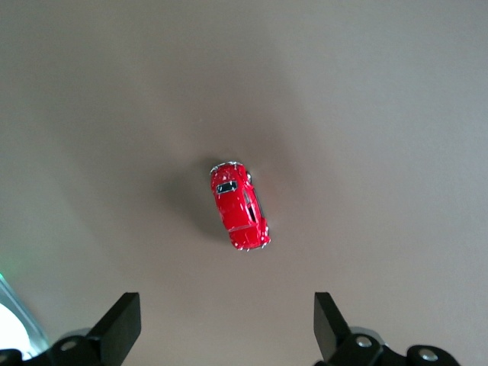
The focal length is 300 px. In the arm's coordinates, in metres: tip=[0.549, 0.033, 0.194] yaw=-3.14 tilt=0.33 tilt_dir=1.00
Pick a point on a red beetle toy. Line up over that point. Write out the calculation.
Red beetle toy: pixel (240, 206)
Going straight down, the gripper lands at: (268, 178)
Gap right in the image ≈ -0.024 m
Gap up in the image ≈ -0.016 m
Image right, in the arm's axes = (cos(yaw), sin(yaw)) = (cos(-3.14), sin(-3.14)) = (-1.000, -0.002)
Image up, in the arm's axes = (-sin(yaw), cos(yaw)) = (0.002, -1.000)
Move = gap right × image right + gap up × image up = -0.024 × (-1.000, -0.002) + (-0.016) × (0.002, -1.000) = (0.024, 0.016) m
Target = tip + move = (0.549, 0.033) + (0.024, 0.016) = (0.573, 0.049) m
Length of the move = √(0.024² + 0.016²) = 0.029 m
Lined up before moving (within 0.02 m)? 0.029 ≥ 0.02, so no
